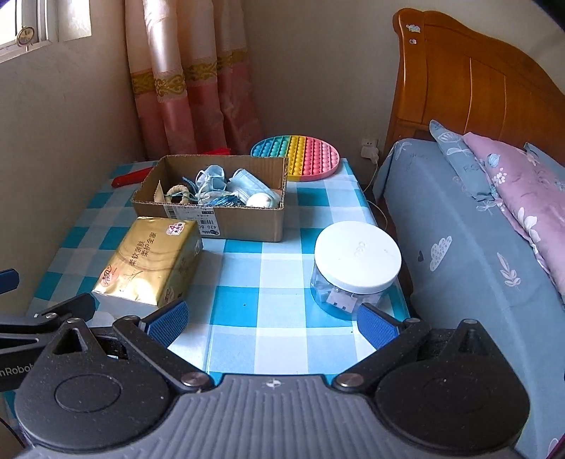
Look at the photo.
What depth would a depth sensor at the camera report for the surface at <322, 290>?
29.0 cm.
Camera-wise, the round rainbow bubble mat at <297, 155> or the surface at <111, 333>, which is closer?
The surface at <111, 333>.
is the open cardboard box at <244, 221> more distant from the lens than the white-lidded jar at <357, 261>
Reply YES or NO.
YES.
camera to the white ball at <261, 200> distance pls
36.3 cm.
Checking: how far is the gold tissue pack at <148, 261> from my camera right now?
27.2 cm.
